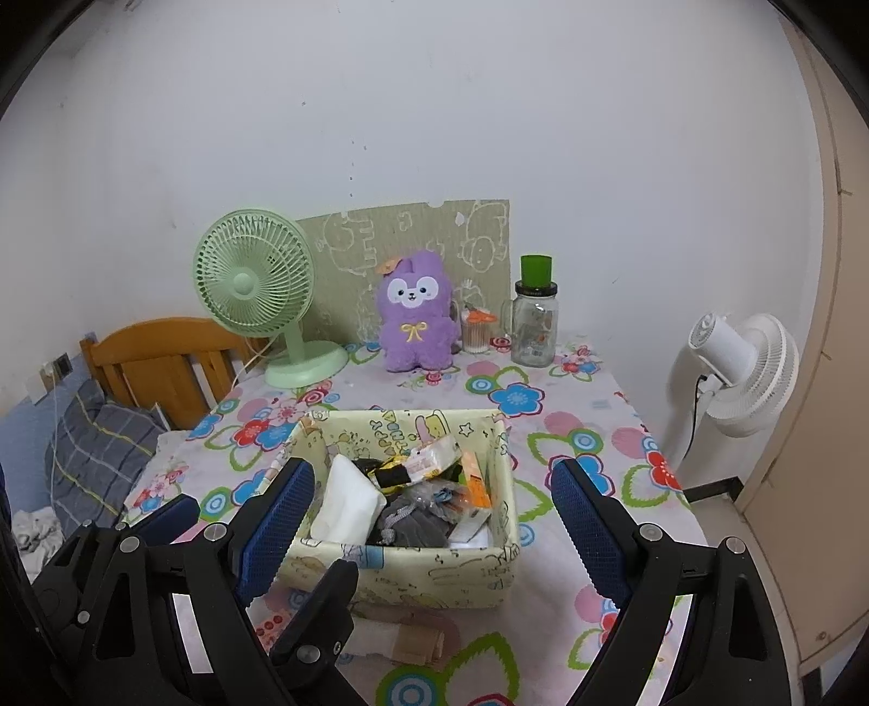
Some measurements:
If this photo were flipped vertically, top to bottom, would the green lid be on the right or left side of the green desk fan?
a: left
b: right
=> b: right
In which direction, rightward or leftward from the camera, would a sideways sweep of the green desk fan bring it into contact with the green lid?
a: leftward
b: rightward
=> b: rightward
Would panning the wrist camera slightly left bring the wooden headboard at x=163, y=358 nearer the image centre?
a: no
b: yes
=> b: yes
